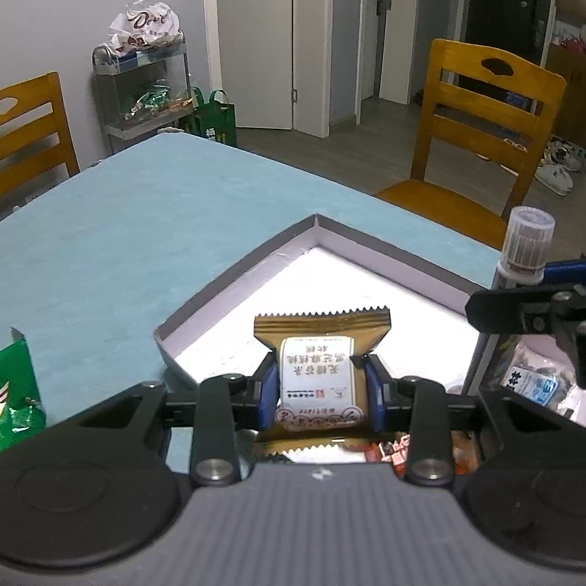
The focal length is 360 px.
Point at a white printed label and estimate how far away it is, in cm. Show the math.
Position in the image: (318, 375)
Endpoints: (280, 383), (353, 381)
Size in pixels = sqrt((353 - 280)^2 + (383 - 381)^2) = 73 px
True size ≈ 2.7 cm
Distance = focal length * true size / size in pixels = 360 * 2.7 / 73 = 13.3 cm
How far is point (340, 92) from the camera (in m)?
2.34
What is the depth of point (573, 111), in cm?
244.1
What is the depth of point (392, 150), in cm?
228.3
